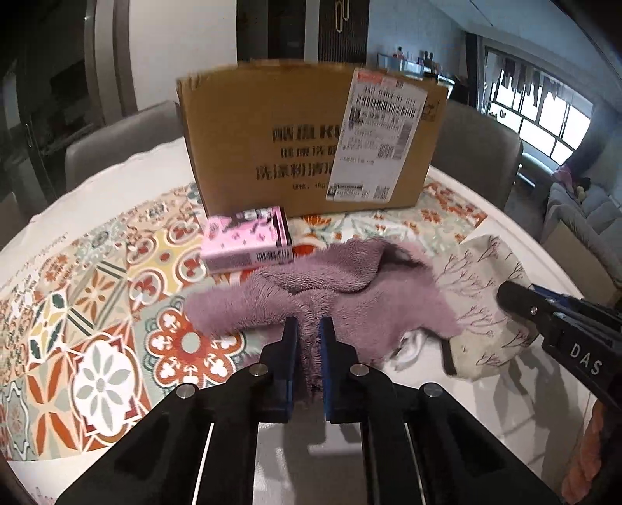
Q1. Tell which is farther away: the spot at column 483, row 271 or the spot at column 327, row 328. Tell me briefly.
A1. Farther: the spot at column 483, row 271

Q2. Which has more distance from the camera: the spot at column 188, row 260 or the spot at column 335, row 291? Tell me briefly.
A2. The spot at column 188, row 260.

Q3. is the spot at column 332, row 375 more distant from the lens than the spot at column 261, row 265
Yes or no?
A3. no

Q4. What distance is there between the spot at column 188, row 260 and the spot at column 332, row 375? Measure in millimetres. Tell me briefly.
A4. Approximately 173 mm.

